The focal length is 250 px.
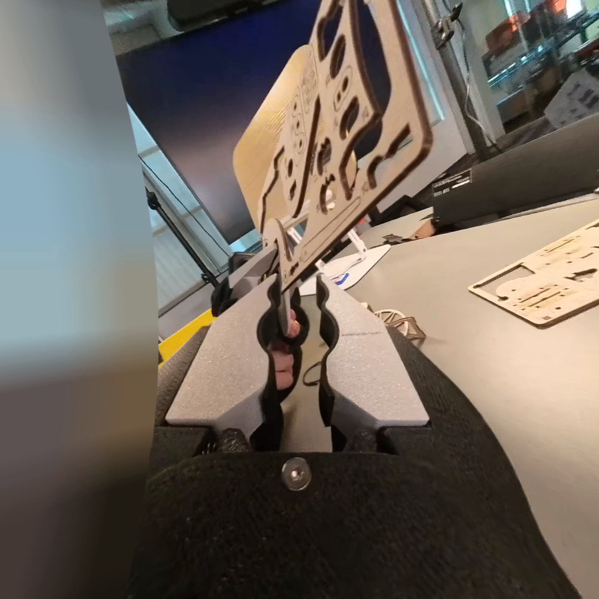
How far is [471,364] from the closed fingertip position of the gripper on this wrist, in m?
0.152

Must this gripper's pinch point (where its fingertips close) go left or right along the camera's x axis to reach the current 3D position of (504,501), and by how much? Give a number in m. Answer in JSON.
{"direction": "right", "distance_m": 0.041}

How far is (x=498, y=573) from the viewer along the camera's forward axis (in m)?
0.039

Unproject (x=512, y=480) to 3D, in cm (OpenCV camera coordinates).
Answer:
(4.4, 3.8, 5.2)

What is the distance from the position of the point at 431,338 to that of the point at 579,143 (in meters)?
0.368

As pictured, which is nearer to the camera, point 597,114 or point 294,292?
point 294,292

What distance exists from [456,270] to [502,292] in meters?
0.086

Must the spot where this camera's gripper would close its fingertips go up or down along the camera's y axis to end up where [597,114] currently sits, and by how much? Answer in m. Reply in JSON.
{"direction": "up", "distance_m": 0.226}

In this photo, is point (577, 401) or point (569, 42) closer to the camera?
point (577, 401)

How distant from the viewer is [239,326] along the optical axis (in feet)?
0.312

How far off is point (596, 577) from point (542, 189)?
467 mm

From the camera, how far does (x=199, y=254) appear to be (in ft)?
8.952

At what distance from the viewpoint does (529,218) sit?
317 millimetres

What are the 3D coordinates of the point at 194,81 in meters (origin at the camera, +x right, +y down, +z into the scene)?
(-0.534, -1.109, 1.279)

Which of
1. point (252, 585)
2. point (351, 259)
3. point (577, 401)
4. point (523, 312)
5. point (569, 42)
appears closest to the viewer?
point (252, 585)

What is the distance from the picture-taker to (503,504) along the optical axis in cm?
4.9

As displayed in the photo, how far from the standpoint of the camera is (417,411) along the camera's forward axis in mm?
65

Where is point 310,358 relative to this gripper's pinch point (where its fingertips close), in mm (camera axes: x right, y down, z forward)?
(16, 93, 184)

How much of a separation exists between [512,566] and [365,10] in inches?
99.24

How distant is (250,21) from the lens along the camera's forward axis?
136.8 cm

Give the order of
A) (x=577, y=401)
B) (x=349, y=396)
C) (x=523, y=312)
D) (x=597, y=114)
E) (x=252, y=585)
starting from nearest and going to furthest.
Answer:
1. (x=252, y=585)
2. (x=349, y=396)
3. (x=577, y=401)
4. (x=523, y=312)
5. (x=597, y=114)

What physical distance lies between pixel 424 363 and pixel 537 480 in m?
0.109

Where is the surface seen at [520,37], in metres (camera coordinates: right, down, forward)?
(3.428, -4.072, 3.903)

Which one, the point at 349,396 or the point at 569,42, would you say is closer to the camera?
the point at 349,396

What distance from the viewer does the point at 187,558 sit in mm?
40

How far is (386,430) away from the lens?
0.062 m
